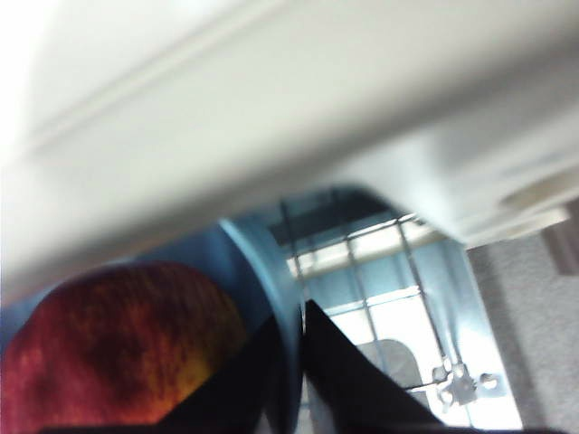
how far away is point <330, 383> from the camera in this shot
I need it in mm.
78
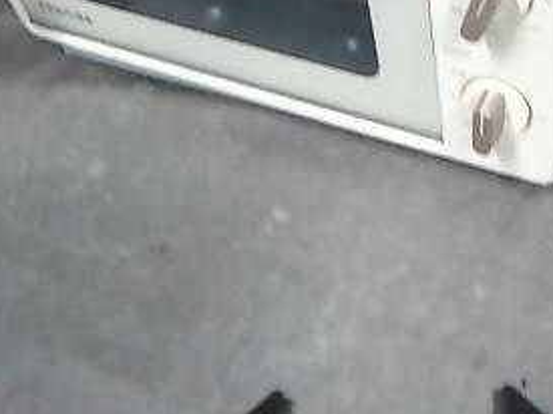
how far away is point <47, 344> from the camera in this shot
I need it in mm.
500
